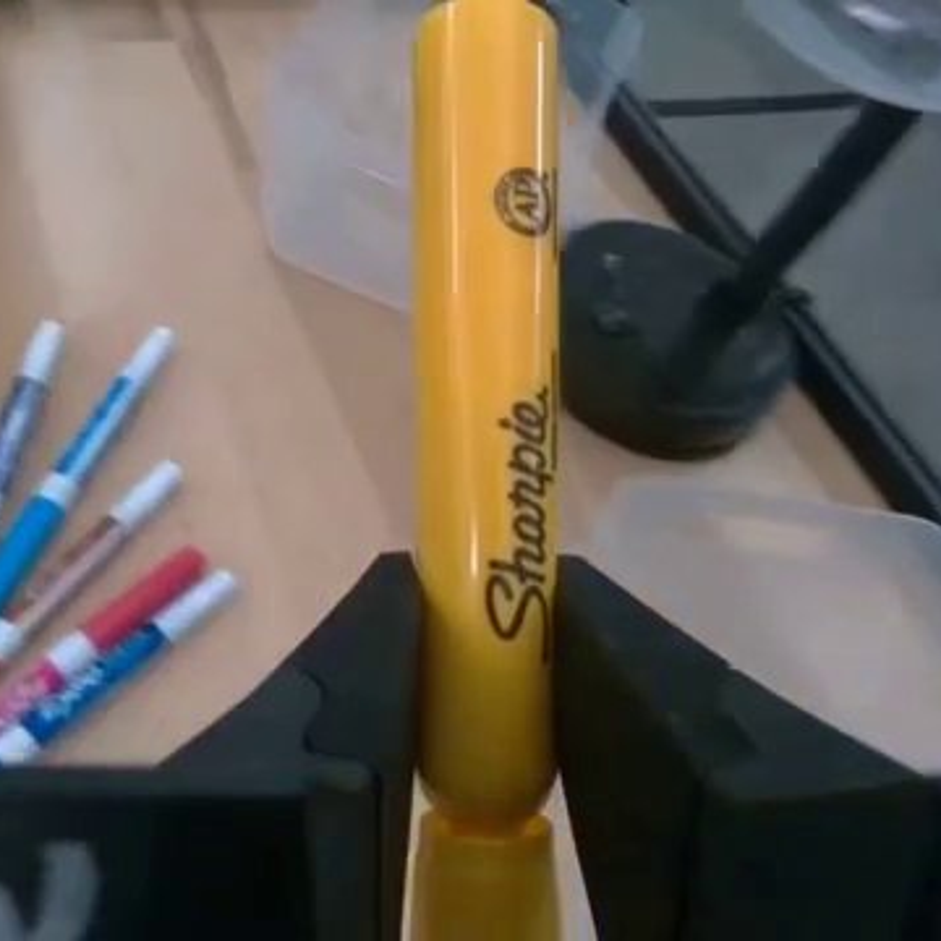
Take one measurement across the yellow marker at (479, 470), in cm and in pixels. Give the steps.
Real size: about 1.6 cm
Endpoints: (416, 470), (555, 470)
Apparent size = 555 - 416 = 139 px
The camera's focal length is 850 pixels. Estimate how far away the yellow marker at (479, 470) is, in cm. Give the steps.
Distance = focal length * real size / apparent size = 850 * 1.6 / 139 = 9.8 cm
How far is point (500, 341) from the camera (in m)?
0.10
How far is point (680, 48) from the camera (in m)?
2.34
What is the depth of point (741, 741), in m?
0.06
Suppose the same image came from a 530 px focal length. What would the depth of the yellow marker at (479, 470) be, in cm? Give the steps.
Distance = focal length * real size / apparent size = 530 * 1.6 / 139 = 6.1 cm
